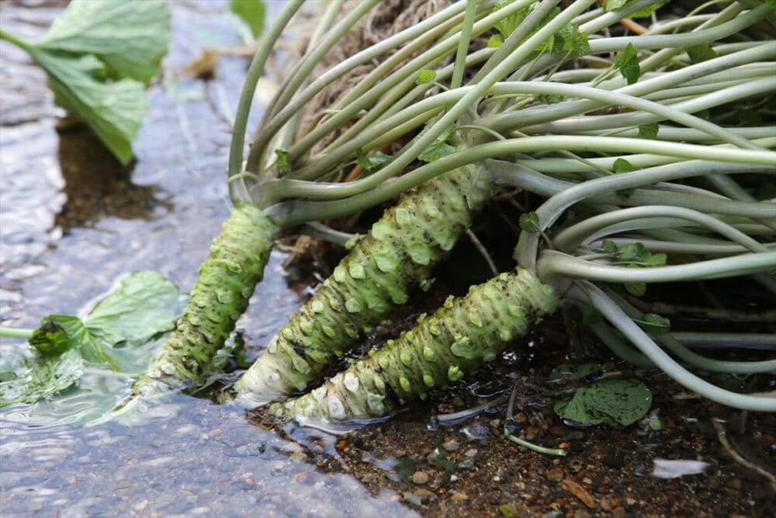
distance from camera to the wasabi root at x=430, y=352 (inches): 18.4
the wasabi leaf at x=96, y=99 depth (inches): 26.0
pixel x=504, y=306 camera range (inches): 18.2
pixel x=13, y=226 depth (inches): 24.8
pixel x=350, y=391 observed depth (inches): 18.7
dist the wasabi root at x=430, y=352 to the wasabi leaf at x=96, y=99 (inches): 11.7
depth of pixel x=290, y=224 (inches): 20.4
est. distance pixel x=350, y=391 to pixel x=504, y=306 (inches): 2.9
